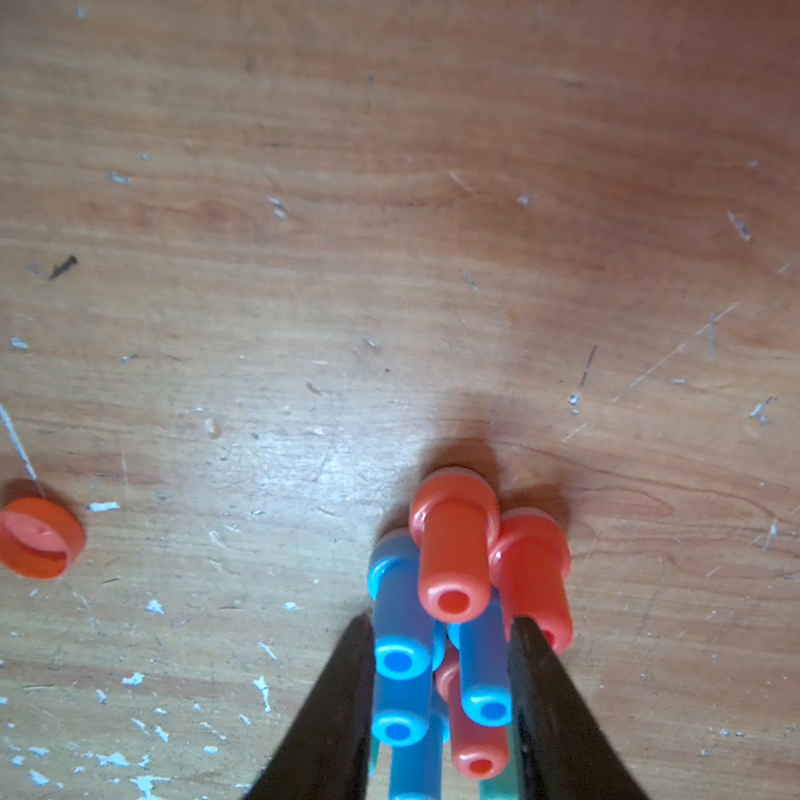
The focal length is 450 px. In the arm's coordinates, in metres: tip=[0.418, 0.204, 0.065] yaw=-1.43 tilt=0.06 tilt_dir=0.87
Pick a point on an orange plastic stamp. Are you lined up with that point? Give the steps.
Orange plastic stamp: at (454, 518)
Spot straight below the gripper: (448, 594)
Gap right in the image ≈ 0.000 m
Gap up in the image ≈ 0.008 m
Image right, in the arm's axes = (cos(yaw), sin(yaw)) = (cos(-1.43), sin(-1.43)) = (0.140, -0.990)
Image up, in the arm's axes = (-sin(yaw), cos(yaw)) = (0.990, 0.140)
Move = gap right · image right + gap up · image up = 0.000 · (0.140, -0.990) + 0.008 · (0.990, 0.140) = (0.008, 0.001) m
Target = tip + move = (0.418, 0.204) + (0.008, 0.001) = (0.426, 0.205) m
Distance to move = √(0.008² + 0.001²) = 0.008 m
Lined up (within 0.02 m)? 0.008 < 0.02, so yes
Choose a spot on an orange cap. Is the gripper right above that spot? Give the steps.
Orange cap: at (37, 540)
Spot straight below the gripper: (448, 594)
Gap right in the image ≈ -0.138 m
Gap up in the image ≈ -0.020 m (as if seen from straight overhead; perspective puts the point's pixel above the landing spot)
Image right, in the arm's axes = (cos(yaw), sin(yaw)) = (cos(-1.43), sin(-1.43)) = (0.140, -0.990)
Image up, in the arm's axes = (-sin(yaw), cos(yaw)) = (0.990, 0.140)
Move = gap right · image right + gap up · image up = -0.138 · (0.140, -0.990) + (-0.020) · (0.990, 0.140) = (-0.039, 0.134) m
Target = tip + move = (0.418, 0.204) + (-0.039, 0.134) = (0.379, 0.338) m
Distance to move = √((-0.039)² + 0.134²) = 0.140 m
Lined up (within 0.02 m)? 0.140 ≥ 0.02, so no
